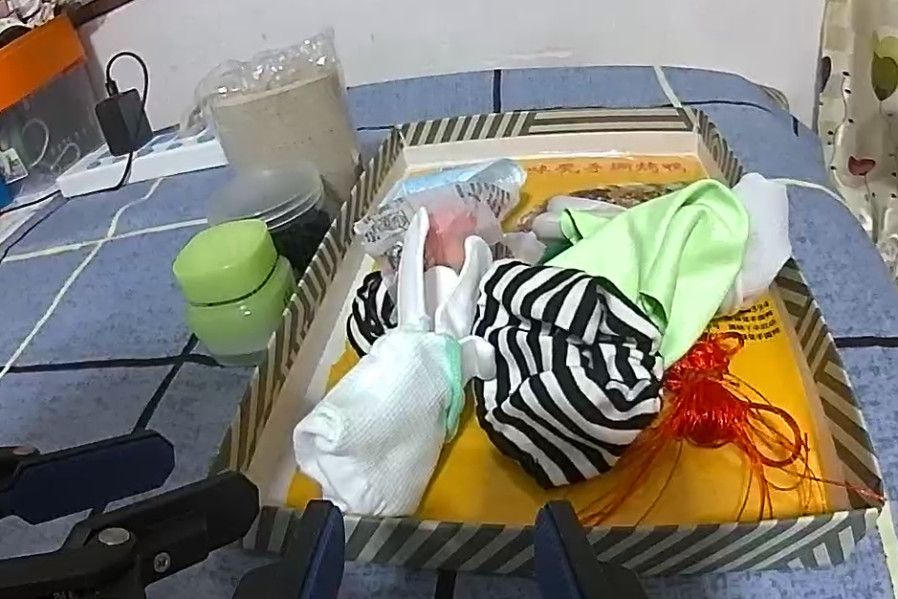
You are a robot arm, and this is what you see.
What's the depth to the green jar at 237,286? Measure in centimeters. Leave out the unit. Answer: 26.0
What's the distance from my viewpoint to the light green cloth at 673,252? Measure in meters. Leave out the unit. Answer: 0.195
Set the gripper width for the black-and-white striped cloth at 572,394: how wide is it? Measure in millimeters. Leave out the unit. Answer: 60
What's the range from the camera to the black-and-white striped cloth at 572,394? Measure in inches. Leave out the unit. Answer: 7.5
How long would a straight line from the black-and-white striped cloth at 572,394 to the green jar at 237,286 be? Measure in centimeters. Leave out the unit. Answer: 16.1
